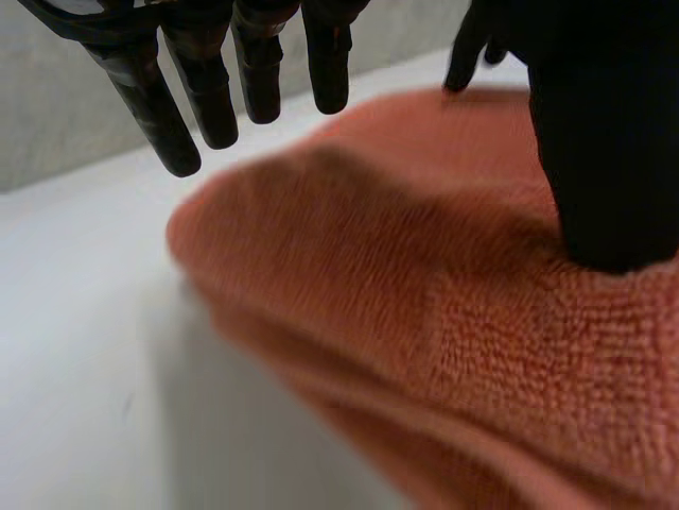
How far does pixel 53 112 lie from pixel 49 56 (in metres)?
0.065

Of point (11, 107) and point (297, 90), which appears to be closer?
point (11, 107)

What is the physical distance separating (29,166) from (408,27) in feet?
2.116

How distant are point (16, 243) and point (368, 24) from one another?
614 mm

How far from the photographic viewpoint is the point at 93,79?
53.8cm

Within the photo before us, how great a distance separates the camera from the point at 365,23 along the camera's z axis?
27.81 inches

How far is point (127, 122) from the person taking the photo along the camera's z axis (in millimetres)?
576

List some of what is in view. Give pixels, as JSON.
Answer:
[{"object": "orange towel", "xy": [424, 319]}]

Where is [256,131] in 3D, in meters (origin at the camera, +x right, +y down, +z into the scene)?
(-0.113, -0.171, 0.559)

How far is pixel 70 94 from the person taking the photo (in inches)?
20.91

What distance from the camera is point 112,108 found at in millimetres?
561

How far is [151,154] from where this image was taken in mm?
561

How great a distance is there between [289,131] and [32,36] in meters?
0.321

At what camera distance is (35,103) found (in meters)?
0.516

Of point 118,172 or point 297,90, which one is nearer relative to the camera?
point 118,172

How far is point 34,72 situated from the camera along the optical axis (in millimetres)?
506

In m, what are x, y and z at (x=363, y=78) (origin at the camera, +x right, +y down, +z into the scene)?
(0.039, -0.310, 0.713)
